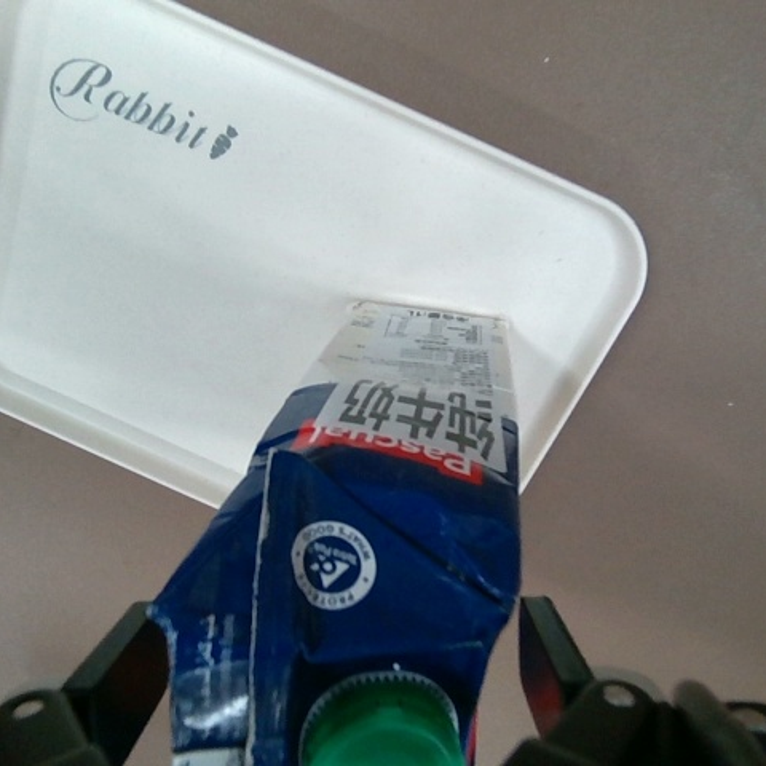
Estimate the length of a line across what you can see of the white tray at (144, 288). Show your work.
Physical span ≈ 22.2 cm
Edge pixels: (159, 481), (339, 79)
Span in pixels = √((339 − 159)² + (481 − 79)²) = 440 px
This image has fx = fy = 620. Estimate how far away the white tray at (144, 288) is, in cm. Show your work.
Depth = focal length × physical span / span in pixels = 620 × 22.2 / 440 = 31.3 cm
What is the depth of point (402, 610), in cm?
11.8
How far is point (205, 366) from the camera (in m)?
0.31
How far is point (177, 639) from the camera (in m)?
0.11
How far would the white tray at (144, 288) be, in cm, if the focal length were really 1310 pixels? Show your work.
Depth = focal length × physical span / span in pixels = 1310 × 22.2 / 440 = 66.1 cm
